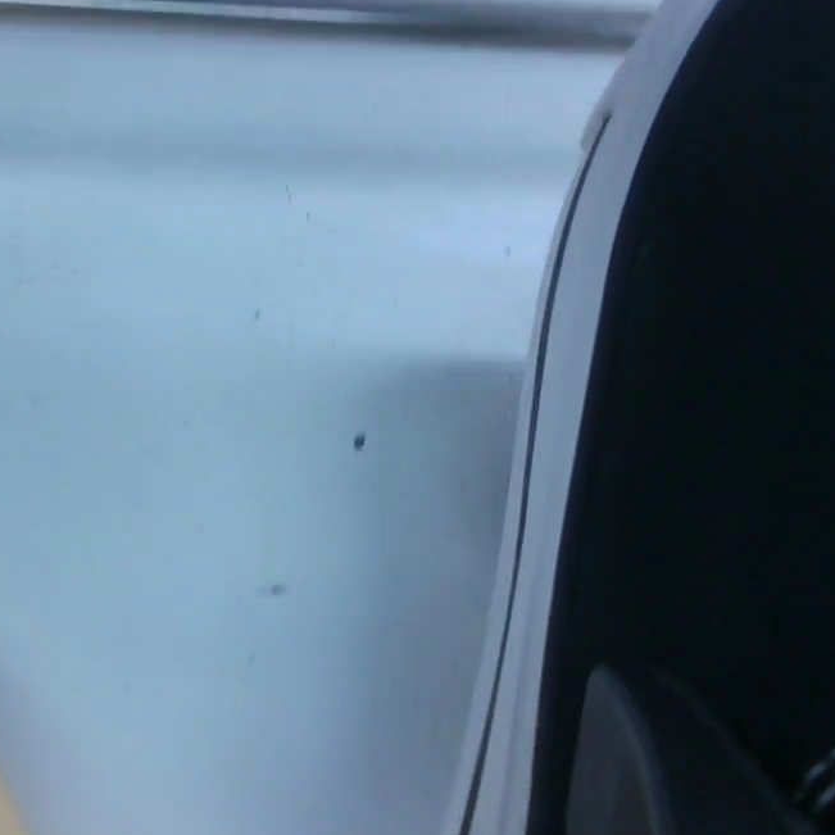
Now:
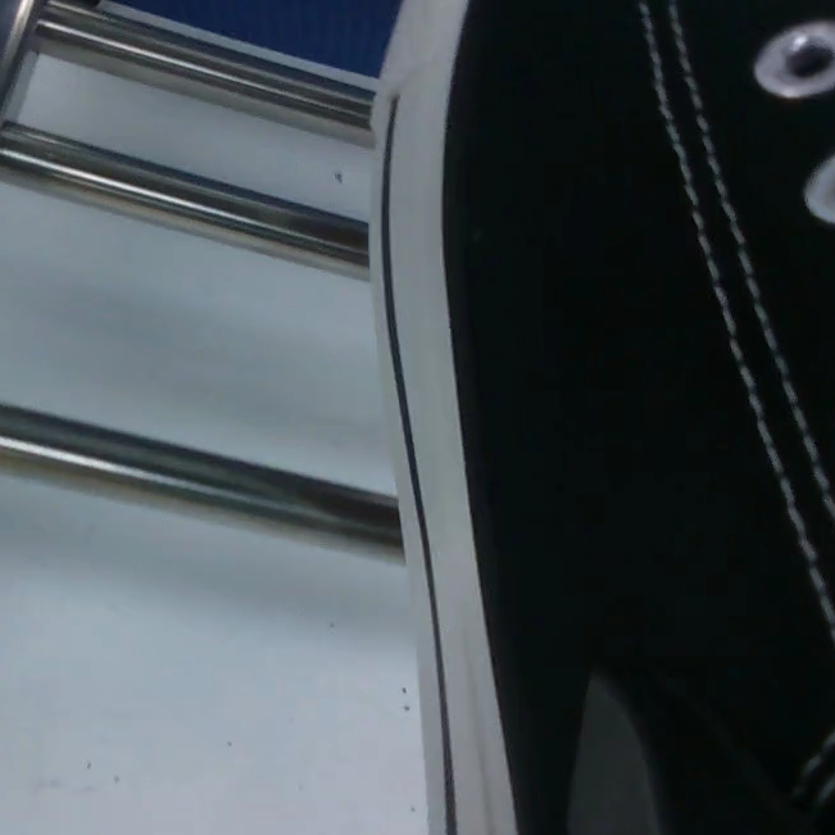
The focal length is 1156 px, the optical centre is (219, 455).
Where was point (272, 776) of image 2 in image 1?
[188, 275]
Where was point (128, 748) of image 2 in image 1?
[75, 270]
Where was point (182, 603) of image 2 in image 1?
[100, 171]
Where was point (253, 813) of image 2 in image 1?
[177, 301]
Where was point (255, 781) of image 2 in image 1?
[176, 281]
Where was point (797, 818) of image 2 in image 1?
on the gripper
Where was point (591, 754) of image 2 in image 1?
on the gripper
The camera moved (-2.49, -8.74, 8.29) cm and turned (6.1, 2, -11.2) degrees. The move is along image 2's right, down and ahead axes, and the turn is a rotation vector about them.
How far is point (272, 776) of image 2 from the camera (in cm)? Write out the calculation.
Same point in image 1: (188, 275)
Lens distortion: small
Corrected for the turn = (188, 275) rotated by (-6.1, -2, 11.2) degrees = (172, 392)
Parallax in y = 392 - 776 = -384 px
Pixels from centre = 392 - 455 = -63 px
Depth = (focal length × move down - pixels from centre × move ahead) / parallax = (1156 × (-8.74) - (-63) × 8.29) / (-384) = (-10103.44 - (-522.27)) / (-384) = -9581.17 / (-384) = 25.0 cm
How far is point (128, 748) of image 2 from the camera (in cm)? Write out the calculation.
Same point in image 1: (75, 270)
Lens distortion: small
Corrected for the turn = (75, 270) rotated by (-6.1, -2, 11.2) degrees = (63, 365)
Parallax in y = 365 - 748 = -383 px
Pixels from centre = 365 - 455 = -90 px
Depth = (focal length × move down - pixels from centre × move ahead) / parallax = (1156 × (-8.74) - (-90) × 8.29) / (-383) = (-10103.44 - (-746.1)) / (-383) = -9357.34 / (-383) = 24.4 cm
